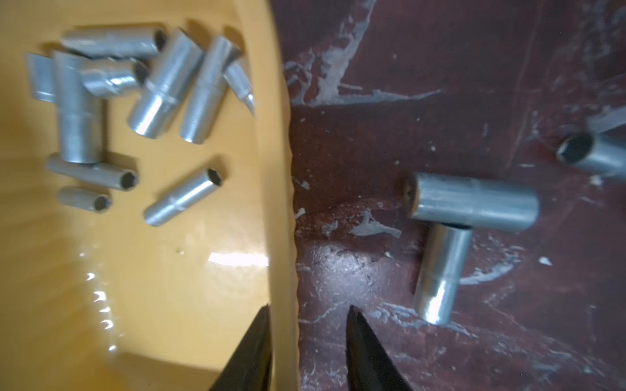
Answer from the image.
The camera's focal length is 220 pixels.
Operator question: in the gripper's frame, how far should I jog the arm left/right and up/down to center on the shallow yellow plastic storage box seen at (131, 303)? left 0.120 meters, then down 0.042 meters
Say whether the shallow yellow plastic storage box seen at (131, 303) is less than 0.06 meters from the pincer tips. nope
